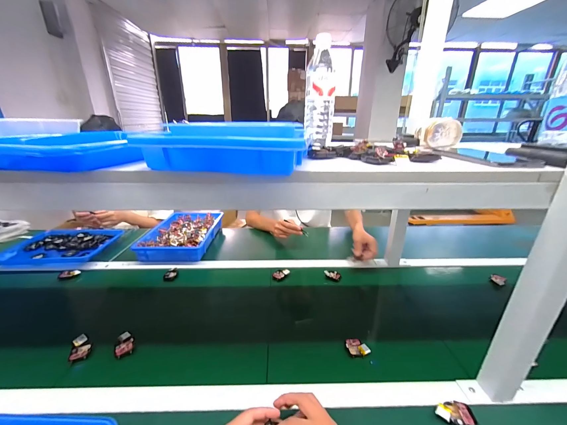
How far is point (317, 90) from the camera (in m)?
0.498
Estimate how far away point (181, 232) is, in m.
0.948
